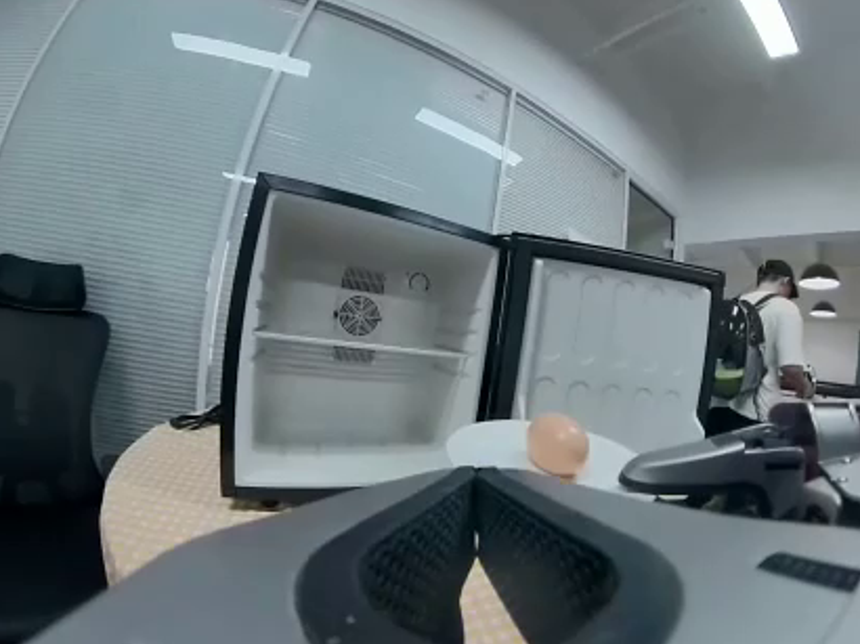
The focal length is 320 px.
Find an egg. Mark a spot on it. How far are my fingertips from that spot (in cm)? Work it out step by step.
Where the fingertips would meet: pixel (484, 462), depth ≈ 11.0 cm
Egg: pixel (559, 445), depth ≈ 20.3 cm
Ahead = object depth − fingertip depth = 20.3 − 11.0 = 9.3 cm
Right of the fingertips ≈ 5.7 cm
Down from the fingertips ≈ 3.5 cm
Distance = √(ahead² + right² + down²) = √(9.3² + 5.7² + 3.5²) = 11.5 cm
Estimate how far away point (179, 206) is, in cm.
84.2
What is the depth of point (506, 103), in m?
1.528
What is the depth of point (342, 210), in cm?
43.8
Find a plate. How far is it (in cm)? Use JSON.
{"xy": [491, 447], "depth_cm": 23.0}
